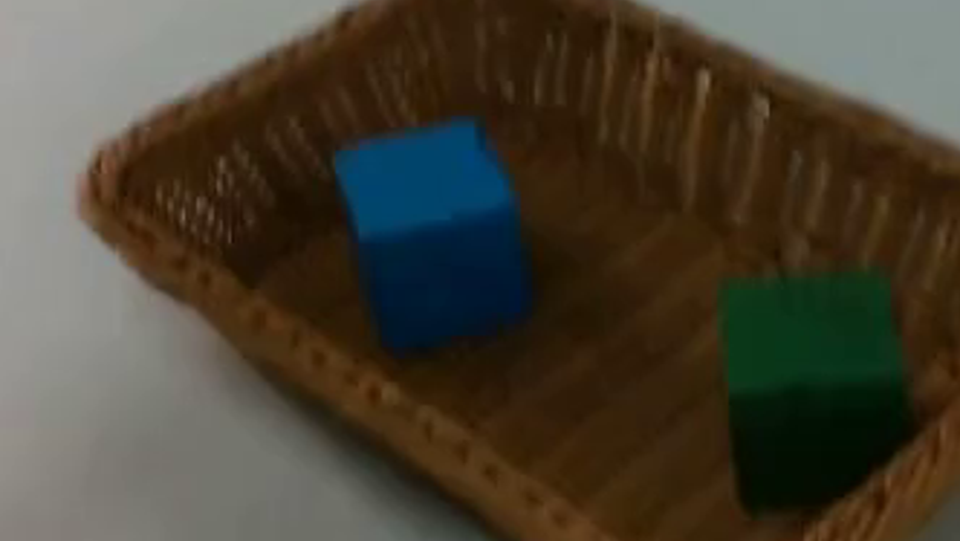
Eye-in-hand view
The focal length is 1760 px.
(1) If the green cube at (819, 412) and the blue cube at (435, 218) traded places, would the green cube at (819, 412) then be on the left or right of the blue cube at (435, 218) in the photo?
Solution: Left
(2) If you pan a magnifier upward starting at the photo's bottom edge, which of the green cube at (819, 412) or the blue cube at (435, 218) does it pass over first?
Solution: The green cube
(3) If a cover slid in from the right edge of the image, would the blue cube at (435, 218) be hidden after or before the green cube at (819, 412)?
Solution: After
(4) When resizing the outline of the woven wicker basket at (678, 166) to match the blue cube at (435, 218), would a scale factor above 1 be an error?
Solution: Yes
(5) Starting from the centre of the picture, which direction leads away from the woven wicker basket at (678, 166), right or left?
Solution: Left
(6) With x increasing rightward, is the step dx from the woven wicker basket at (678, 166) to the image centre positive?
Solution: No
